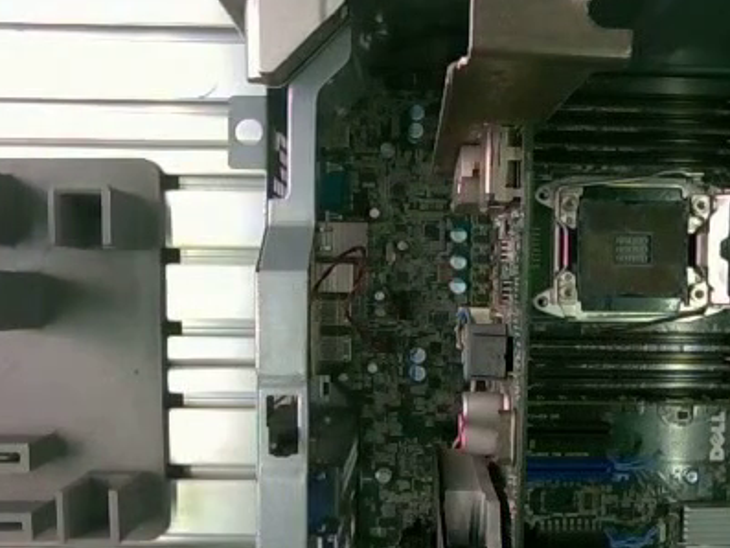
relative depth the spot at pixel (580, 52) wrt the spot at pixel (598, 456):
-10.1 in
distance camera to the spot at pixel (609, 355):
14.5 in
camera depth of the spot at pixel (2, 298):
14.5 in
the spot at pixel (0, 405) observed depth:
16.0 in
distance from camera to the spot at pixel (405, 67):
14.8 in
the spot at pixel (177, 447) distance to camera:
16.0 in
